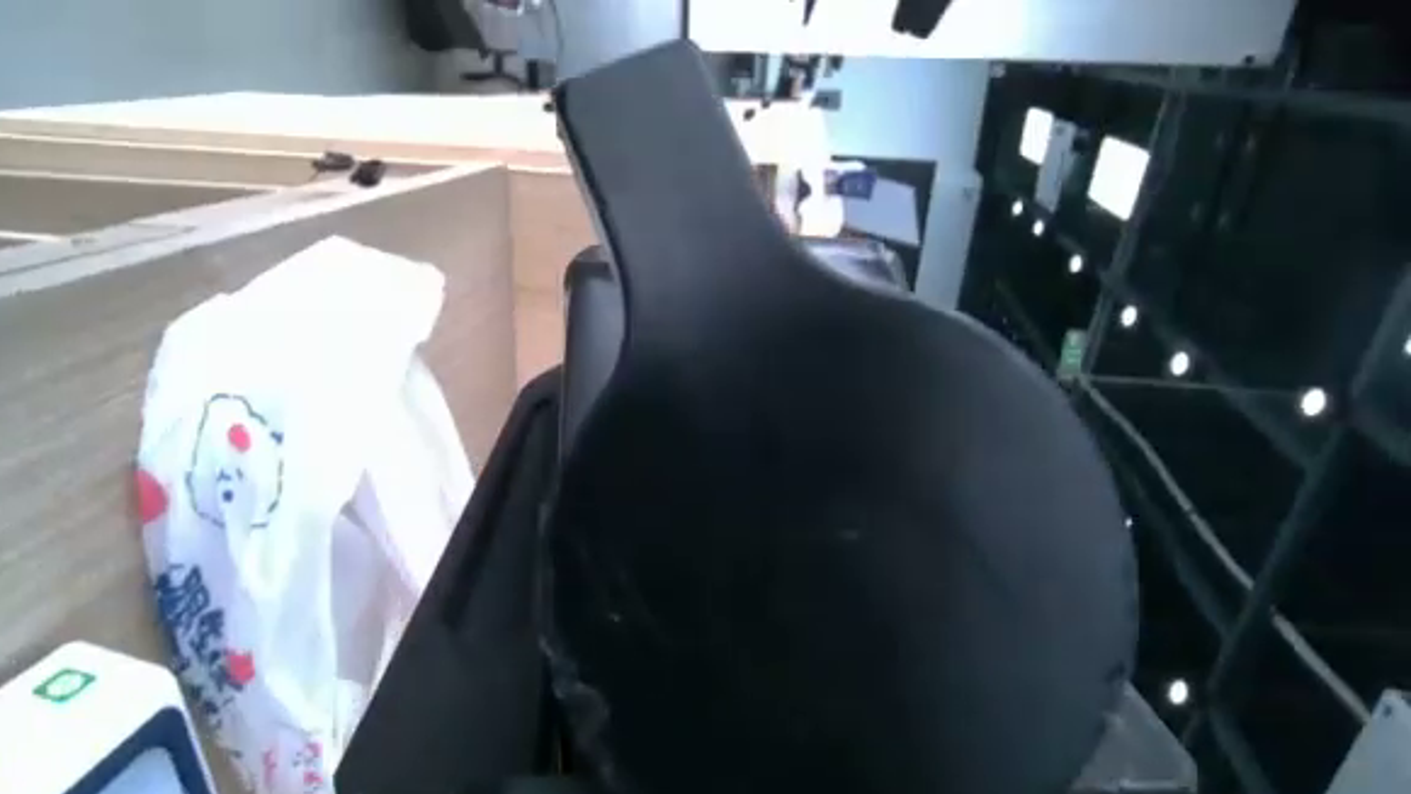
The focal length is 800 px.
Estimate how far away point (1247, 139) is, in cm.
408.1
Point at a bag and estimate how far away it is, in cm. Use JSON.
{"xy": [302, 457], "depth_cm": 36.6}
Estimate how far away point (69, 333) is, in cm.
32.3
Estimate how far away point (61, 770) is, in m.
0.278
